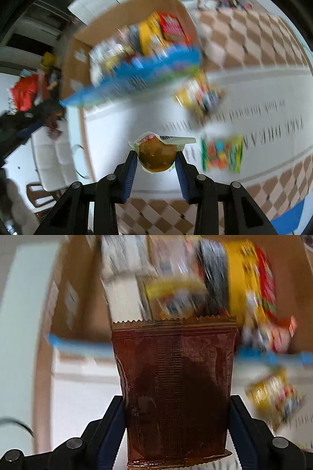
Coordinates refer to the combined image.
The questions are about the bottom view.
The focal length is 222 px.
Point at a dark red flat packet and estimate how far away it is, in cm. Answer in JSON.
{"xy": [175, 390], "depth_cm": 10.5}
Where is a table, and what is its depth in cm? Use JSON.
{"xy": [73, 403], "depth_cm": 30.2}
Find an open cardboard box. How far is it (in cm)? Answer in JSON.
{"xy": [305, 269], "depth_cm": 30.1}
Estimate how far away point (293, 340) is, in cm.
32.2
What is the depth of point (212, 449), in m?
0.111
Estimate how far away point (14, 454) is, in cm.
6.1
